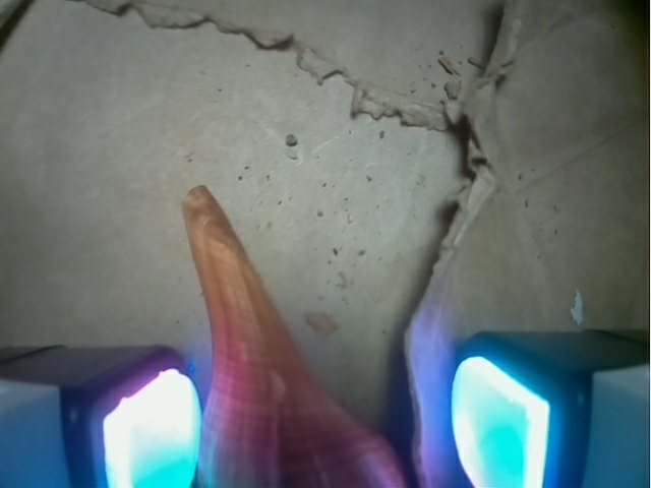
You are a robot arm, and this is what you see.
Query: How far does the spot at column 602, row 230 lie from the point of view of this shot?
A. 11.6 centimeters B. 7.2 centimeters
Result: B. 7.2 centimeters
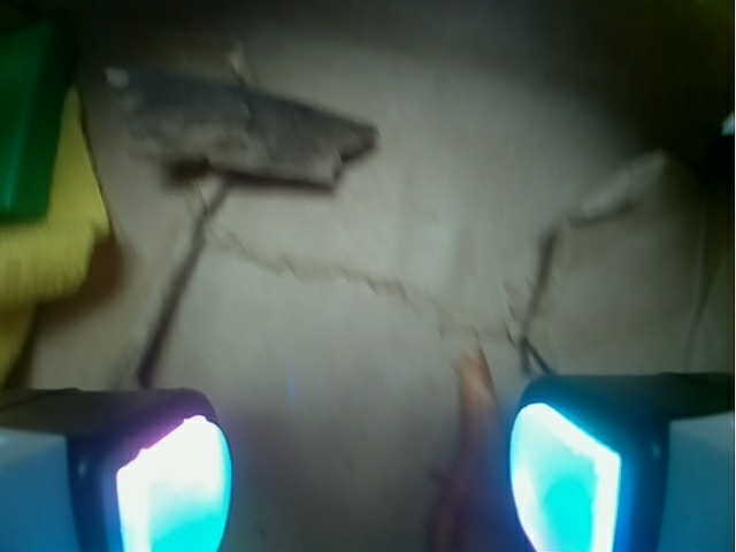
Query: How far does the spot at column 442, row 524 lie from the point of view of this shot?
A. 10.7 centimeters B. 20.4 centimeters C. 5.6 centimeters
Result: A. 10.7 centimeters
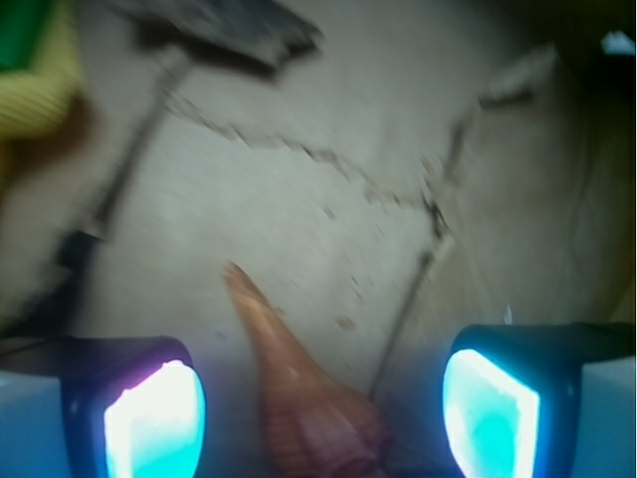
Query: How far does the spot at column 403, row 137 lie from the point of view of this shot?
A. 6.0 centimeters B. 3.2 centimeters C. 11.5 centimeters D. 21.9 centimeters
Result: C. 11.5 centimeters
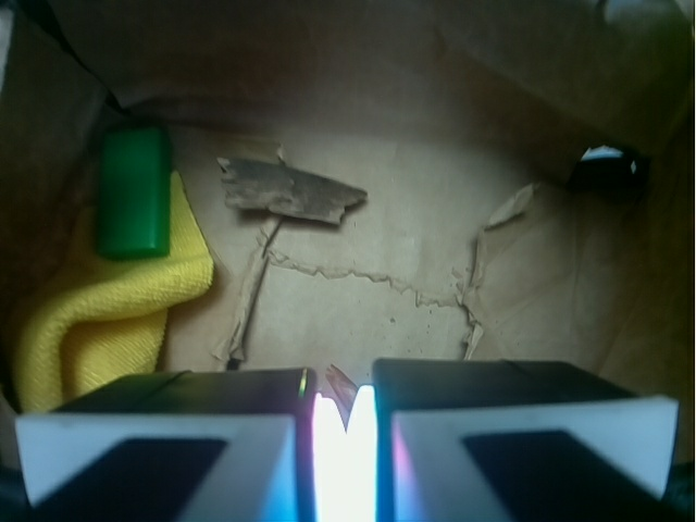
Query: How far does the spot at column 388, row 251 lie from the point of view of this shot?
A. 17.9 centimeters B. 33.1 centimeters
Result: A. 17.9 centimeters
